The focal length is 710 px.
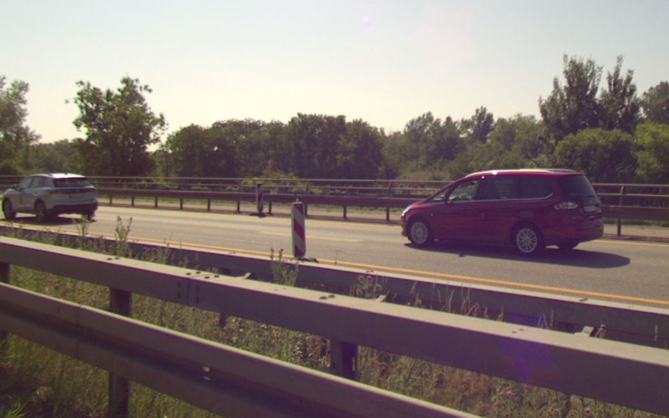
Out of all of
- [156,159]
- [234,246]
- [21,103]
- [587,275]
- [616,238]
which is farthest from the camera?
[21,103]

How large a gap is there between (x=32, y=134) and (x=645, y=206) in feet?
212

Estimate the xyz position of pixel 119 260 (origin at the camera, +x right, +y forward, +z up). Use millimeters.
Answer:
(-2867, 9928, -654)

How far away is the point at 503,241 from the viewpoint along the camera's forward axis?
47.7 feet

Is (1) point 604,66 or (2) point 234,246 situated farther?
(1) point 604,66

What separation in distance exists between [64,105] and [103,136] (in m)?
5.23

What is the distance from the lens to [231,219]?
26638mm

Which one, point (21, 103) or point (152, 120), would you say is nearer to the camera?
point (152, 120)

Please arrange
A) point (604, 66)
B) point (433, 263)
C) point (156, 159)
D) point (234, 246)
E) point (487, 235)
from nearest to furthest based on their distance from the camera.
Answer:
point (433, 263) < point (487, 235) < point (234, 246) < point (604, 66) < point (156, 159)

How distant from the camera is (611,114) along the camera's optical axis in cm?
2545

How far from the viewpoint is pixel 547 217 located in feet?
45.1

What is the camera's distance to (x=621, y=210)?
12789 millimetres

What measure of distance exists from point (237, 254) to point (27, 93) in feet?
187

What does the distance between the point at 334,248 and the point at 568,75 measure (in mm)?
15085

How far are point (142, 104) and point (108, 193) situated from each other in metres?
27.8

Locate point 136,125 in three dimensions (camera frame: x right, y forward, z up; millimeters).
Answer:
(-12557, 46551, 5298)

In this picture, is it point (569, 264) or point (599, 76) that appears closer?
point (569, 264)

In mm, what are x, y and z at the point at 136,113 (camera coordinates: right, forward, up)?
(-12663, 46827, 6046)

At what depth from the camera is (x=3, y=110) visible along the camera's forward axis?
201 ft

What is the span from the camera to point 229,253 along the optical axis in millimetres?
16357

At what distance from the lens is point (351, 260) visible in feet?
48.1

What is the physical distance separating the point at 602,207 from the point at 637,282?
7.21 ft

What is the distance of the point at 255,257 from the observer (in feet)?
51.1
